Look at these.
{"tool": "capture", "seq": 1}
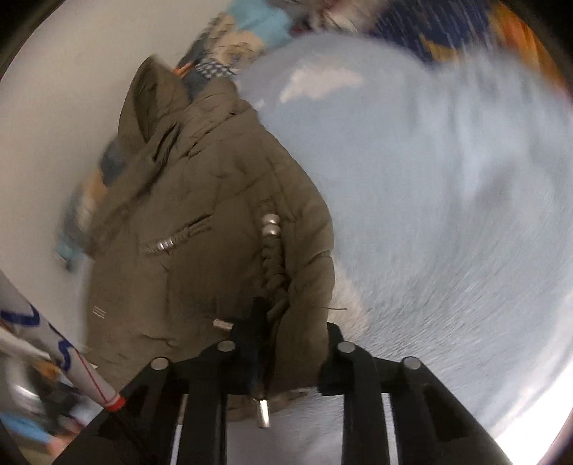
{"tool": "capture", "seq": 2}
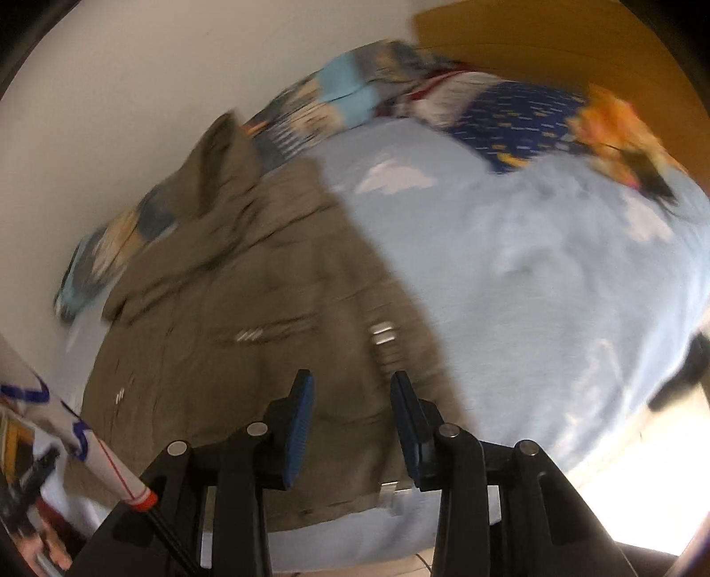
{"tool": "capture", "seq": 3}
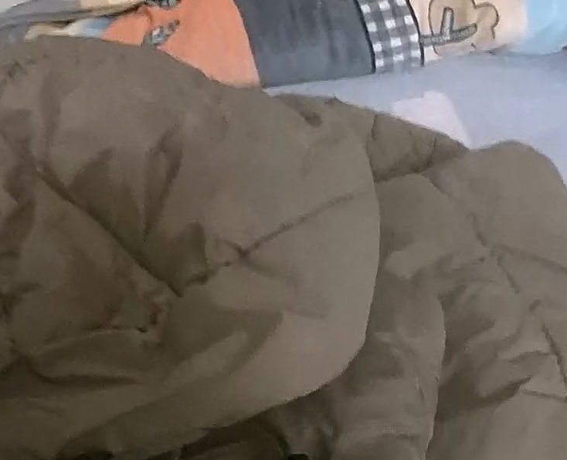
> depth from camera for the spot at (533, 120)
Around 39.3 cm.
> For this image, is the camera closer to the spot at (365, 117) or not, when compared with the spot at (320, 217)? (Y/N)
N
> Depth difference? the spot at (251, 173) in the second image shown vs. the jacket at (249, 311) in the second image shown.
The gap is 29.6 cm.
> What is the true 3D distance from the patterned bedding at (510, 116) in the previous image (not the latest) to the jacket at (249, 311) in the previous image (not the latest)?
It comes to 52.7 cm.
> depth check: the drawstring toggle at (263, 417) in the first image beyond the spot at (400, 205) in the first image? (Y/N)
N
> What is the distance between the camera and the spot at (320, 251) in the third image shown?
It's 14.6 cm away.
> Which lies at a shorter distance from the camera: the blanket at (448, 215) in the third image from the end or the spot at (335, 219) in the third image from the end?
It looks like the blanket at (448, 215) in the third image from the end is nearer.
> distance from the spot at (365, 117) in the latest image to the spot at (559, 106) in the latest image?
~27.2 cm
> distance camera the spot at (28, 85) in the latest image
That's 19.3 cm.
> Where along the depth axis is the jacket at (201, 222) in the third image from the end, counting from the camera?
That's 17.3 cm.
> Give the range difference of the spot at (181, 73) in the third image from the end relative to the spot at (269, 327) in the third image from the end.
Just about 38.9 cm.
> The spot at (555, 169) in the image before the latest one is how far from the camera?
Close to 30.1 cm.
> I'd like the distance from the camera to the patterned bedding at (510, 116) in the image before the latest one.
The patterned bedding at (510, 116) in the image before the latest one sits about 33.7 cm away.
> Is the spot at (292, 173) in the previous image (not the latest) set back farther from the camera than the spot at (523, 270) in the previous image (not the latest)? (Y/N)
Y
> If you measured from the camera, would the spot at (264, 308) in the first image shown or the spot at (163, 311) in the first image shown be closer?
Should be the spot at (264, 308) in the first image shown.
